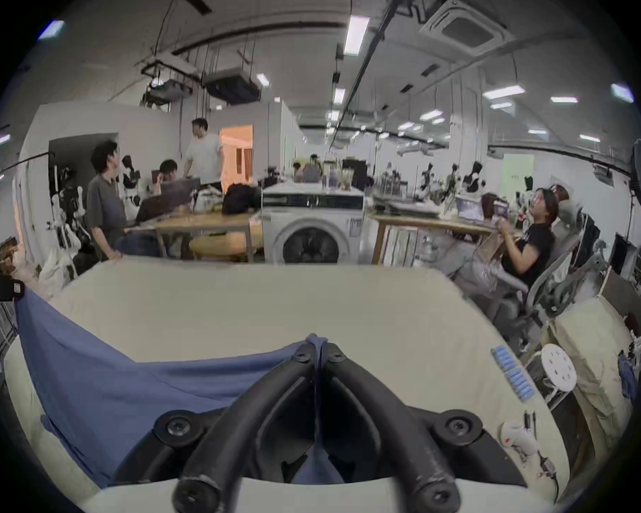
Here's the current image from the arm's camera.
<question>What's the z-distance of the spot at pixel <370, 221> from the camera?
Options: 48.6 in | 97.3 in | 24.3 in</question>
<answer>48.6 in</answer>
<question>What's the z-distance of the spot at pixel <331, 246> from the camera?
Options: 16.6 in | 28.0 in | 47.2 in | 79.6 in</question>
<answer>47.2 in</answer>
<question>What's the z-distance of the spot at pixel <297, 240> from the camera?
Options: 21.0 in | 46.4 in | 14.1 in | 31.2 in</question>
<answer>46.4 in</answer>
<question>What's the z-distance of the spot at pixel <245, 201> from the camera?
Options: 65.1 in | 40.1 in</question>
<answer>40.1 in</answer>
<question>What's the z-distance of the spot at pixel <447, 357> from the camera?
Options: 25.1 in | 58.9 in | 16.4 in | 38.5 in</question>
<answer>16.4 in</answer>
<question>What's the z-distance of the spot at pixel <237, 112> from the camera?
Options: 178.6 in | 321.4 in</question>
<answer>178.6 in</answer>
